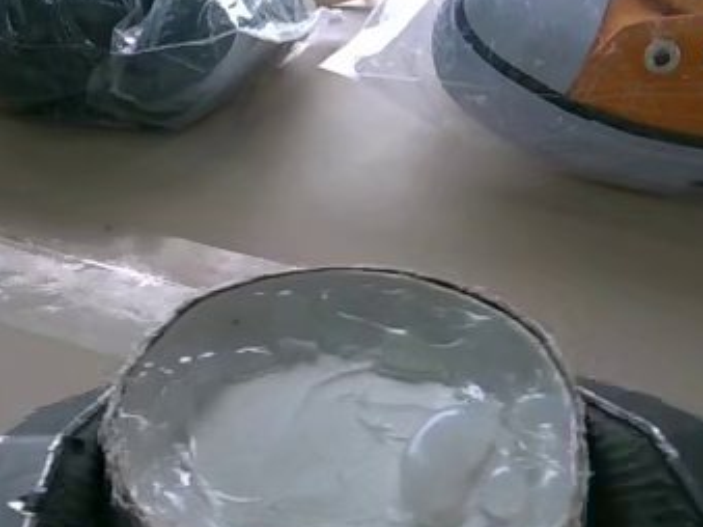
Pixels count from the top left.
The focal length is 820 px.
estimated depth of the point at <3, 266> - 226 millimetres
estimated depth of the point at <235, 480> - 81 millimetres
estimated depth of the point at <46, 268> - 226 millimetres
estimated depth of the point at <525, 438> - 87 millimetres
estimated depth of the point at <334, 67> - 333 millimetres
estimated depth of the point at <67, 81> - 301 millimetres
